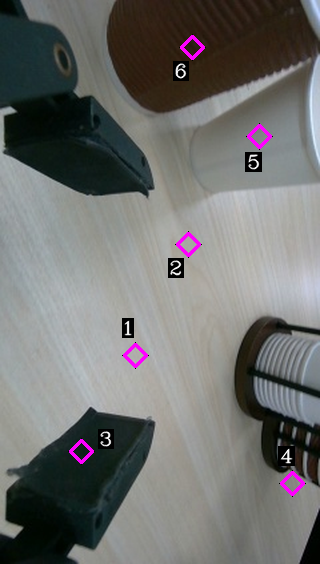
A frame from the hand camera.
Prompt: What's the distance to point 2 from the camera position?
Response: around 8.7 in

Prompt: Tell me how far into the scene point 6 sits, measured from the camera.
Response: around 5.3 in

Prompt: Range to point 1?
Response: around 7.5 in

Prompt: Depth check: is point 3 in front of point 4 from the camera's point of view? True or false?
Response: true

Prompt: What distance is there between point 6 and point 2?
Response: around 4.7 in

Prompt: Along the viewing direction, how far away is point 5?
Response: around 6.6 in

